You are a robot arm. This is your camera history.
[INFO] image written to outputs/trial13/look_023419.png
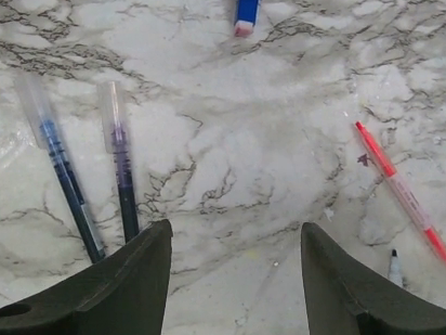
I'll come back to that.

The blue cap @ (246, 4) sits 0.28 m from the camera.
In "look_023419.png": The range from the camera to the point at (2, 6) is 0.27 m.
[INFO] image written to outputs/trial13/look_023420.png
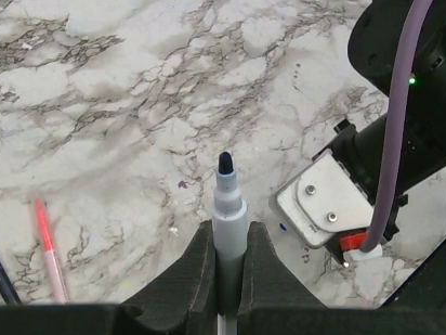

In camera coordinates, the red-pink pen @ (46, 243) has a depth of 0.34 m.
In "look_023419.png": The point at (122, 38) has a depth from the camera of 0.28 m.
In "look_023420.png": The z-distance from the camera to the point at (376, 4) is 0.24 m.
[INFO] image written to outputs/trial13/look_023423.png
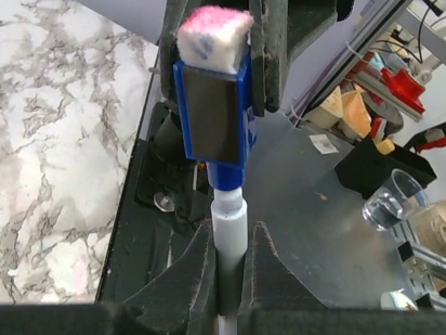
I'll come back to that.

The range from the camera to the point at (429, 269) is 0.75 m.
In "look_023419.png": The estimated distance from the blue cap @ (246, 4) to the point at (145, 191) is 0.14 m.
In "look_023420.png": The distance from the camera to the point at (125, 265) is 0.36 m.
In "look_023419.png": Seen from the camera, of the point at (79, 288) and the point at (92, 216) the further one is the point at (92, 216).
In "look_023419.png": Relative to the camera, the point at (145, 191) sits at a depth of 0.28 m.
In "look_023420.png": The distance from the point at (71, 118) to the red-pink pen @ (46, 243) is 0.12 m.
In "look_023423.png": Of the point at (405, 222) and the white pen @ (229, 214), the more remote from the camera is the point at (405, 222).
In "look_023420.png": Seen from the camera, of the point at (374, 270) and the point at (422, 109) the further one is the point at (374, 270).
